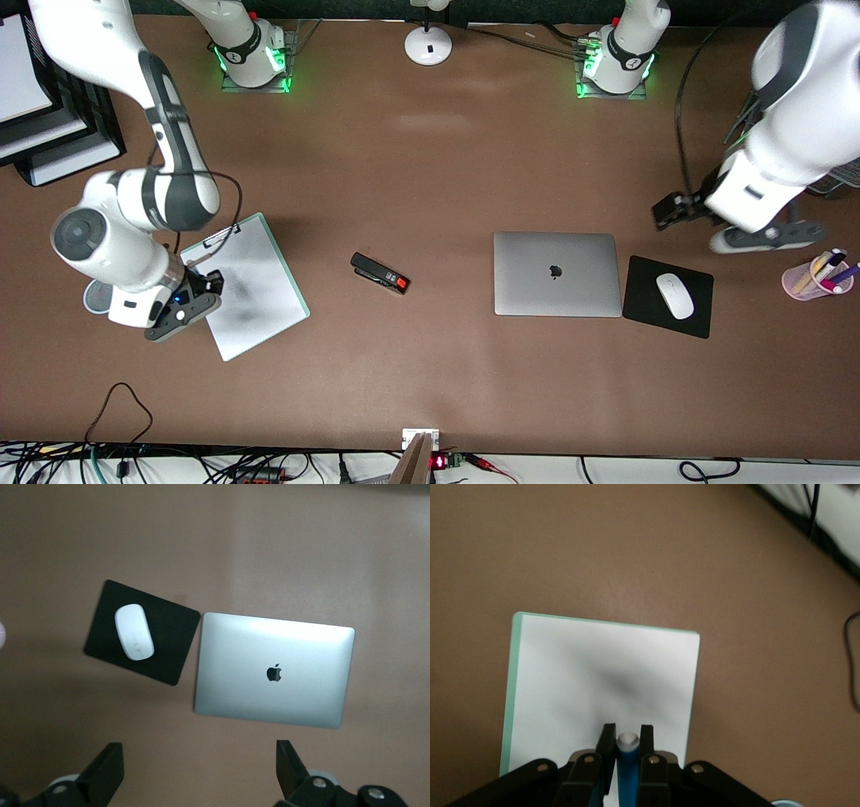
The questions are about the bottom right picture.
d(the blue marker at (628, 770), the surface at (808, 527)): 352 mm
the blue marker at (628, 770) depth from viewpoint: 142 mm
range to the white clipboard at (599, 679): 310 mm
